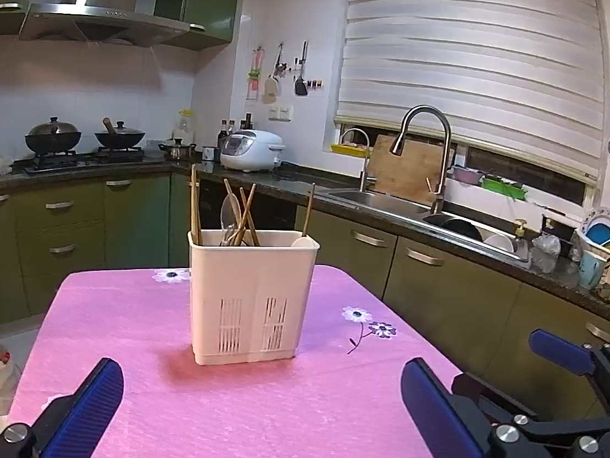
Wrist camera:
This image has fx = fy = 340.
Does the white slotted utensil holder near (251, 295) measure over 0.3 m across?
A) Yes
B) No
B)
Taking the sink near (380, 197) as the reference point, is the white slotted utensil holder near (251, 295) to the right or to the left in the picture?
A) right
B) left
B)
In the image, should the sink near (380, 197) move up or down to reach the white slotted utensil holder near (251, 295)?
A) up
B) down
B)
